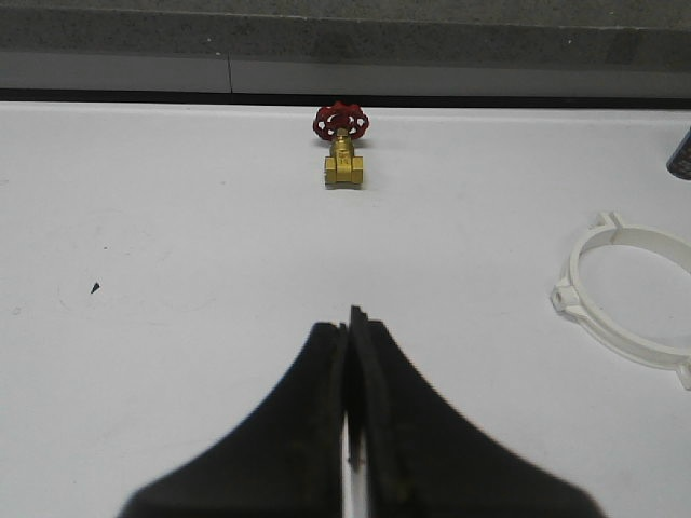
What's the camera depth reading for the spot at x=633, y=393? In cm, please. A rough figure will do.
36 centimetres

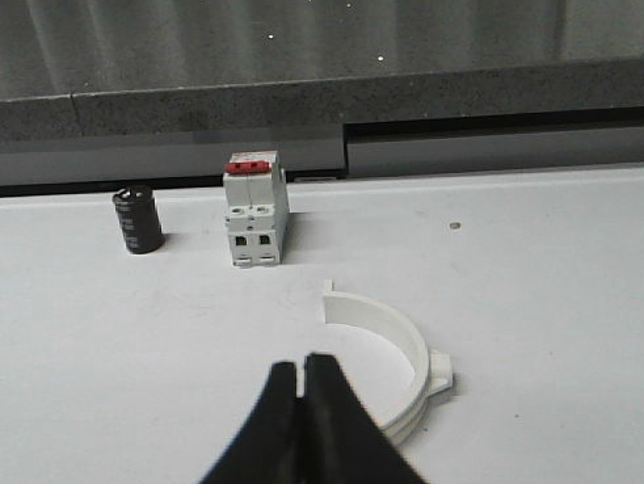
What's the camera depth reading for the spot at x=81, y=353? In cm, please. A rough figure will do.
40 centimetres

